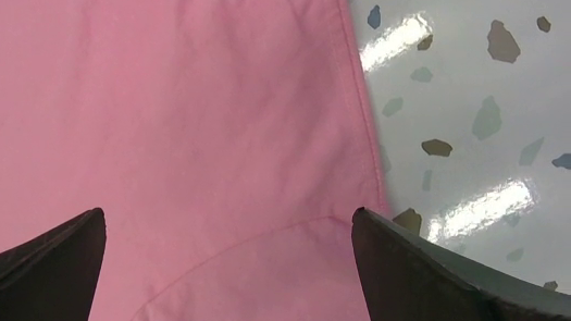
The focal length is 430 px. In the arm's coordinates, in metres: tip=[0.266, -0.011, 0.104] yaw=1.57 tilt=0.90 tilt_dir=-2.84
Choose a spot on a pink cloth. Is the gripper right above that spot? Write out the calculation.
Pink cloth: at (148, 64)
Where the gripper would land: (289, 196)
Offset right in the picture: about -0.085 m
Offset up in the picture: about 0.078 m
Picture right, in the arm's axes = (cos(yaw), sin(yaw)) = (cos(1.57), sin(1.57)) = (0.001, 1.000)
Picture up, in the arm's axes = (-sin(yaw), cos(yaw)) = (-1.000, 0.001)
Move = offset right * picture right + offset up * picture up = -0.085 * (0.001, 1.000) + 0.078 * (-1.000, 0.001) = (-0.078, -0.085) m
Goal = tip + move = (0.266, -0.011) + (-0.078, -0.085) = (0.188, -0.096) m
Length of the move = sqrt((-0.078)^2 + (-0.085)^2) = 0.115 m
Lined up (within 0.02 m)? 0.115 >= 0.02, so no
